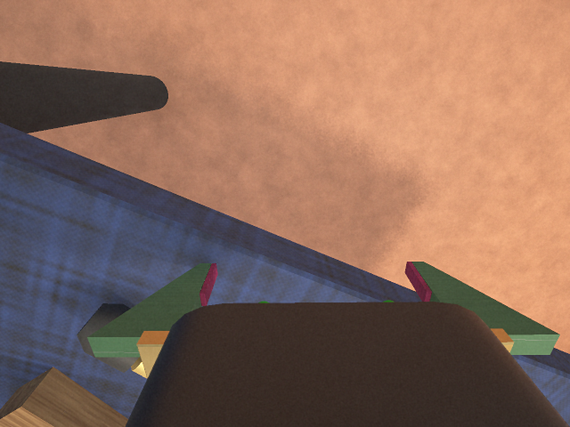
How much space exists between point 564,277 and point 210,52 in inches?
58.32

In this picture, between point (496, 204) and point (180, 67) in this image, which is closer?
point (180, 67)

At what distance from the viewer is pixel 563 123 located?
892mm

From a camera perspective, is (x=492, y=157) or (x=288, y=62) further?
(x=492, y=157)

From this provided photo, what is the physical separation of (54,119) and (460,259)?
121.6 centimetres

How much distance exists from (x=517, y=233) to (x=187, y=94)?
1.196 m

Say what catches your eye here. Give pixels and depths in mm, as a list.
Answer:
- block (57, 405): 151 mm

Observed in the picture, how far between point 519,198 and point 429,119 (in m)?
0.440

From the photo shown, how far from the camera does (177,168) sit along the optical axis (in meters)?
0.918

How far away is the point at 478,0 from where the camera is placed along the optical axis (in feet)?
2.502

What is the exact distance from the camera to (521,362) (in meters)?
0.166

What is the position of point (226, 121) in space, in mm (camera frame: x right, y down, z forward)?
(-172, -272, 866)

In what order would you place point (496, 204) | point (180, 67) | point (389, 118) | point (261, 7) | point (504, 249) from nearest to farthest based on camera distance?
point (261, 7) < point (180, 67) < point (389, 118) < point (496, 204) < point (504, 249)

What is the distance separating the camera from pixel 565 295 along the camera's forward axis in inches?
45.56

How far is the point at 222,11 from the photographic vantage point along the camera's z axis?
0.758m

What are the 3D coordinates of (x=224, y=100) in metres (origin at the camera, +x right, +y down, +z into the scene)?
(-0.173, -0.327, 0.843)

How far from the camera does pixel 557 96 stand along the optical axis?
861 millimetres

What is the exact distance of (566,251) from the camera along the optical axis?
1.075 metres
